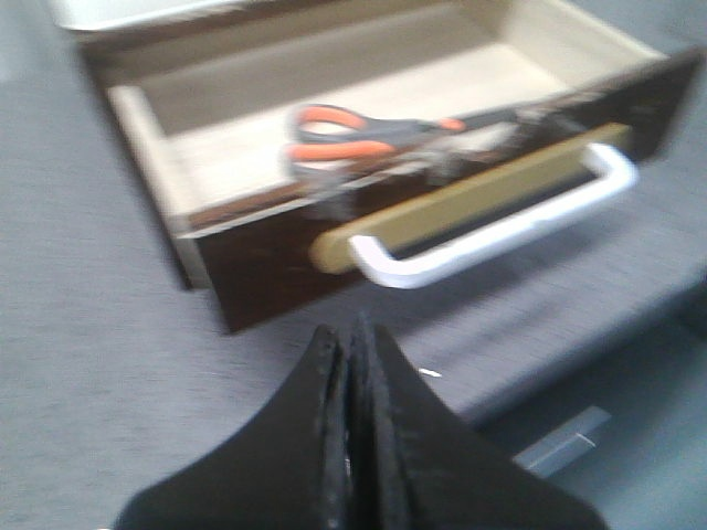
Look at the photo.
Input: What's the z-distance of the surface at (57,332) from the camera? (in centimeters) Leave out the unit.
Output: 41.3
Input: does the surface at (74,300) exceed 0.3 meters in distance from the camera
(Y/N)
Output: Y.
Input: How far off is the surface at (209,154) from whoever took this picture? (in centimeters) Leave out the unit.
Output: 35.7
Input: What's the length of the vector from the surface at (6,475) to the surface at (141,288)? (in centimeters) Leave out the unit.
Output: 15.5
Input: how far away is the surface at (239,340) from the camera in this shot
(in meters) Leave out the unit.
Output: 0.403
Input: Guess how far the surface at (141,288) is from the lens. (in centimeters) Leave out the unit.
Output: 44.1
